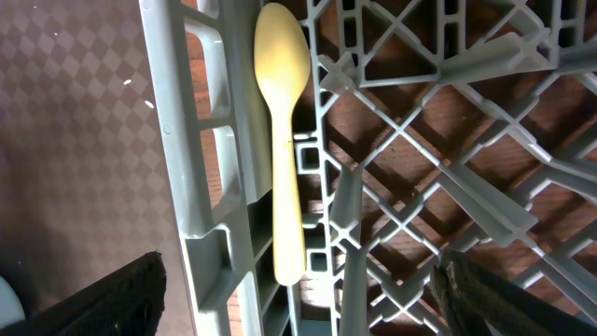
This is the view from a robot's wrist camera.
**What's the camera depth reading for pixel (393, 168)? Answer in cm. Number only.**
19

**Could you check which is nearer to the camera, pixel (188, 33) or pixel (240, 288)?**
pixel (240, 288)

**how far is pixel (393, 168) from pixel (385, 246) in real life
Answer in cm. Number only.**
5

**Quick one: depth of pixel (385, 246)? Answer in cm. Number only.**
20

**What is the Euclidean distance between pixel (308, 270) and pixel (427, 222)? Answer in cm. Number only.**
8

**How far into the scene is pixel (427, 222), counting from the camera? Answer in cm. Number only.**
19

